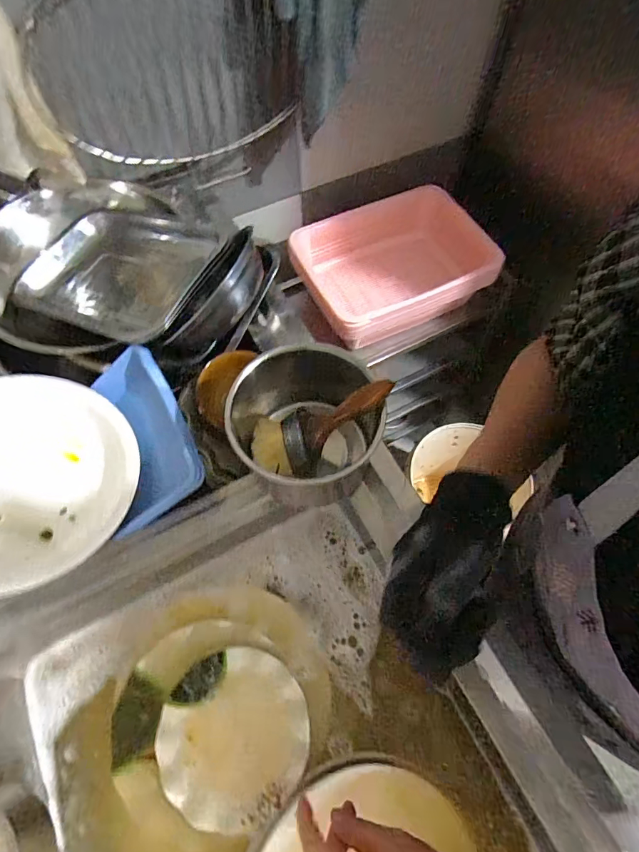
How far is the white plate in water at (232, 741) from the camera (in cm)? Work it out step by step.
Edges: (234, 647), (234, 836)
Actual span across the view ≈ 20.4 cm
Apparent span = 836 - 647 = 189 px
Focal length ≈ 430 px
Depth = focal length * actual span / apparent span = 430 * 20.4 / 189 = 46.4 cm
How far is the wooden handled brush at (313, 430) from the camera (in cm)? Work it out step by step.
Edges: (252, 438), (390, 393)
Actual span across the view ≈ 15.2 cm
Apparent span = sqrt((390 - 252)^2 + (438 - 393)^2) = 145 px
Depth = focal length * actual span / apparent span = 430 * 15.2 / 145 = 45.1 cm
